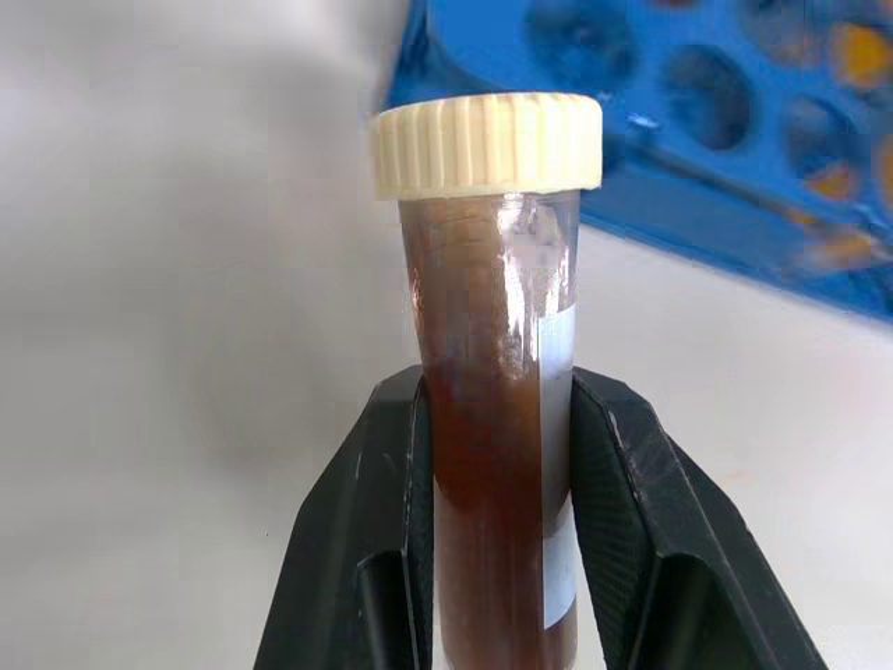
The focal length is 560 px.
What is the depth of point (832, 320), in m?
0.205
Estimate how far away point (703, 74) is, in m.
0.140
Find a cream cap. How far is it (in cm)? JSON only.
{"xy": [500, 143], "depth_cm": 7.1}
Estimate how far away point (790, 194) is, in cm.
14.3
